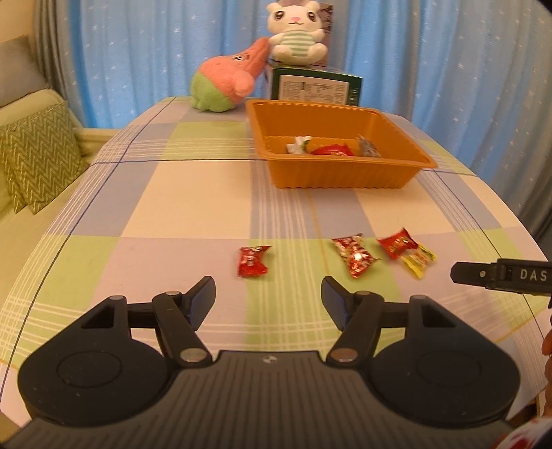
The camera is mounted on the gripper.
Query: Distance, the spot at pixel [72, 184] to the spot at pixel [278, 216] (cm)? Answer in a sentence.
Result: The 3D distance between the spot at pixel [72, 184] and the spot at pixel [278, 216] comes to 105.1 cm.
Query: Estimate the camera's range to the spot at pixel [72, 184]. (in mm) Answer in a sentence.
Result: In this image, the depth of the spot at pixel [72, 184] is roughly 876 mm.
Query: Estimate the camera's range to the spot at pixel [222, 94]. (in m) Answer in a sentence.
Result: The spot at pixel [222, 94] appears at a camera distance of 0.530 m.
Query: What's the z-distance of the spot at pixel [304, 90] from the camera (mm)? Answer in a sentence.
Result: The distance from the camera to the spot at pixel [304, 90] is 498 mm.
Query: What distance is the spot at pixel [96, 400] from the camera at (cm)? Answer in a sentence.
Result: From where the picture was taken, the spot at pixel [96, 400] is about 3.6 cm away.
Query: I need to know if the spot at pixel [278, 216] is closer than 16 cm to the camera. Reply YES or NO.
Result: NO
